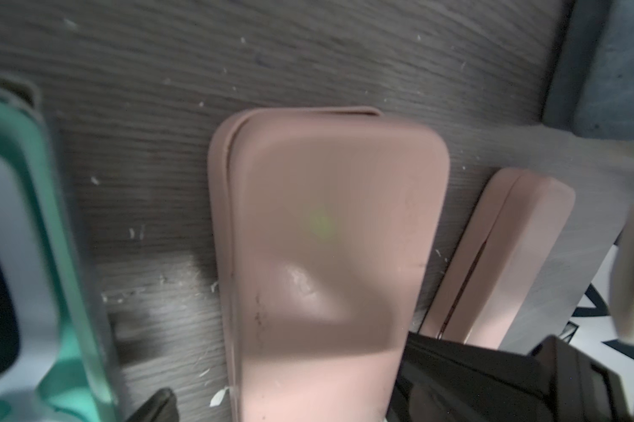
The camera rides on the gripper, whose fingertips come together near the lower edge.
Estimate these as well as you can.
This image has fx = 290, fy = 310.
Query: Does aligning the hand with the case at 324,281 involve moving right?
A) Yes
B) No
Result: A) Yes
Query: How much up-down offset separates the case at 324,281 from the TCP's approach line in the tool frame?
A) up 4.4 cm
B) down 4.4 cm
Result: A) up 4.4 cm
